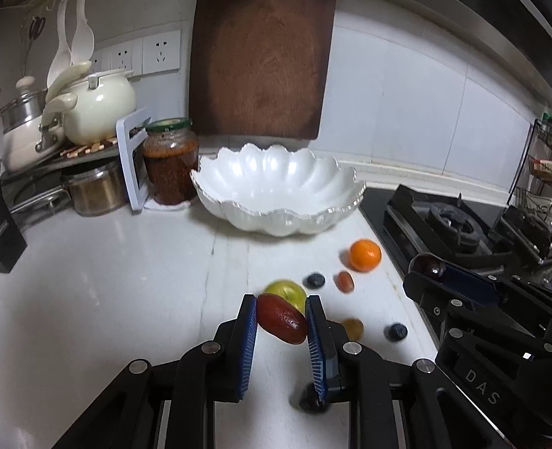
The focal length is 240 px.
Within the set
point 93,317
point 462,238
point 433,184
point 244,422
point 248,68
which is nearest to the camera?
point 244,422

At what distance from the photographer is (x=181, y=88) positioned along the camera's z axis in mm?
431

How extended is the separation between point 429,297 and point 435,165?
2.031 feet

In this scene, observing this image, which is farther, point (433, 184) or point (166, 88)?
point (433, 184)

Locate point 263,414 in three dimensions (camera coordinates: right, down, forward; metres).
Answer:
(-0.011, 0.156, 0.157)

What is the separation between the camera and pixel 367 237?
0.377 metres

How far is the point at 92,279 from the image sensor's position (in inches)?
10.09

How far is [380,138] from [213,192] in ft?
1.345

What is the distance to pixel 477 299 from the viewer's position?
11.6cm

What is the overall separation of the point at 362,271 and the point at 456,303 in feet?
0.697

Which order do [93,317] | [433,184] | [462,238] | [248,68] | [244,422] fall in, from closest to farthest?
[244,422]
[93,317]
[462,238]
[248,68]
[433,184]

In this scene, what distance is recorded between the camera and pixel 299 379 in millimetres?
187

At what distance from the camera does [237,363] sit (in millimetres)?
66

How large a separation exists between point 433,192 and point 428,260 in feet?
1.857

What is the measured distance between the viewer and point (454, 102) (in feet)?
1.516

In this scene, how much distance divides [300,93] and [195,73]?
211 mm

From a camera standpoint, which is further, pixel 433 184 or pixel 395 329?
pixel 433 184

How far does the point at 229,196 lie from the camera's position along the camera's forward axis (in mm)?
433

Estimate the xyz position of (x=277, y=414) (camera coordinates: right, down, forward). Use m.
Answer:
(0.001, 0.157, 0.157)

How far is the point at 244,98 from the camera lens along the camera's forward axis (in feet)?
1.422

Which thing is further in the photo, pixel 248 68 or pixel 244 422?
pixel 248 68

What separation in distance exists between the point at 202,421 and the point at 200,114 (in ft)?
1.644

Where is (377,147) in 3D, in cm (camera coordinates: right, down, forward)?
(24.7, -19.1, 54.3)
